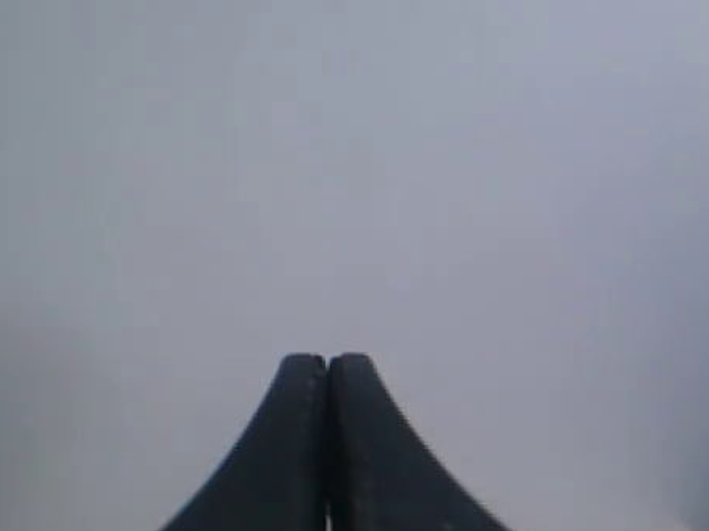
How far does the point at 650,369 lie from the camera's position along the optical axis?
0.644 meters

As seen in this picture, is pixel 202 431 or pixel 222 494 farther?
pixel 202 431

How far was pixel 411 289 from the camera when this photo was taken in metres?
0.597

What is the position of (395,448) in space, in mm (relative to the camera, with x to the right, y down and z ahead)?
(5, 21, 91)

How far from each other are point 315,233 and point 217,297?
8.7 cm

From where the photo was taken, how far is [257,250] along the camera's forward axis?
22.48 inches

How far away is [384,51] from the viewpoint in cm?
54.4

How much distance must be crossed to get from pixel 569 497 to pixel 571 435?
0.054 meters

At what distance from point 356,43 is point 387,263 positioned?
165mm

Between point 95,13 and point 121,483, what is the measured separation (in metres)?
0.349

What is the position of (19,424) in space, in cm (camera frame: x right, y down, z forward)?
(-24.7, 11.7, 57.9)

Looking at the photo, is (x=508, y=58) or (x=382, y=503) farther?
(x=508, y=58)

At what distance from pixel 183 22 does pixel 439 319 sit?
29.1cm

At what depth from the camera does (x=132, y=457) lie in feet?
1.967

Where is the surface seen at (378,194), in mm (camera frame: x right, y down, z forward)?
(18, -53, 573)

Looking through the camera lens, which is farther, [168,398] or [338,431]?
[168,398]

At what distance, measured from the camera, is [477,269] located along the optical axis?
601 millimetres

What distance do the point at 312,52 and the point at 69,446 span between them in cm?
34.3

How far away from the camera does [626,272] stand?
0.619 meters

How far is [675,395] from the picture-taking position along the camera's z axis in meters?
0.653

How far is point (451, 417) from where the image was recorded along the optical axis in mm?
630
